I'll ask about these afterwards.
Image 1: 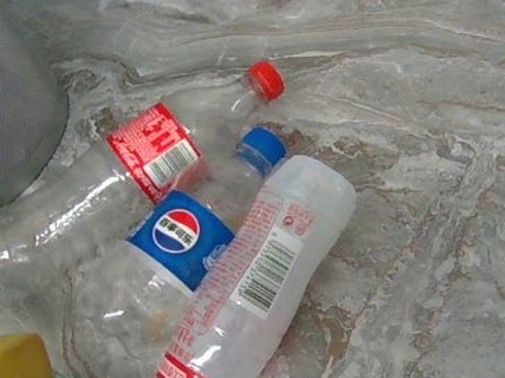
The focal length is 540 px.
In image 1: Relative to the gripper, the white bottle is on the left.
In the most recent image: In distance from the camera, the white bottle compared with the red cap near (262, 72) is closer.
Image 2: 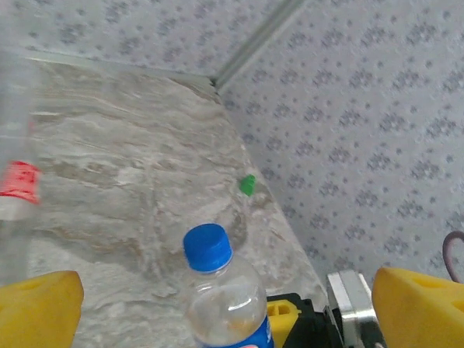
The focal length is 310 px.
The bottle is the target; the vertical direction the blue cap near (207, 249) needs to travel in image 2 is down.
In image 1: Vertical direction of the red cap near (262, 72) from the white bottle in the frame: up
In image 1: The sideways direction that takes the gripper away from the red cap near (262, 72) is right.
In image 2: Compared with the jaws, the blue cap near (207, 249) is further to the left in the image.
